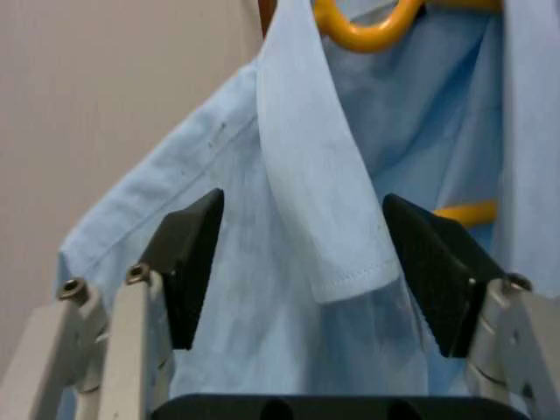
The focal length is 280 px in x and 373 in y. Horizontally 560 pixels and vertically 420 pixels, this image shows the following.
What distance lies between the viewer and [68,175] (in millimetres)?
484

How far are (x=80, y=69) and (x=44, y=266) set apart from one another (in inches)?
10.31

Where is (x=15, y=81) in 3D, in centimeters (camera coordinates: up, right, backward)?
(15.1, -40.9, -43.8)

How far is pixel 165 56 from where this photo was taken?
61.3 centimetres

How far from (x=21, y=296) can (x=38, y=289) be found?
2.1 cm

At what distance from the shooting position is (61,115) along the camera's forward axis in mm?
478

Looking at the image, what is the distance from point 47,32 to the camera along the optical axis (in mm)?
468

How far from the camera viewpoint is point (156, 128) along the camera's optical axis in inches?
23.39

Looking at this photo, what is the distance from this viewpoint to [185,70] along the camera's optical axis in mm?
646

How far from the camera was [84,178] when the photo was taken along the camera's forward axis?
1.642ft

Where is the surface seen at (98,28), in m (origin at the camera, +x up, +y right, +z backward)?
(0.255, -0.333, -0.522)

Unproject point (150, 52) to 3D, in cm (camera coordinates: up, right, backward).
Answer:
(25.1, -26.6, -59.1)

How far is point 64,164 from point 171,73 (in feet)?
0.844

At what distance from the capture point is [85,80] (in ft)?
1.653

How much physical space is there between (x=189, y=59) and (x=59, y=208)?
1.177 ft

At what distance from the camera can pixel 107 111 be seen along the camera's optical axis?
529mm
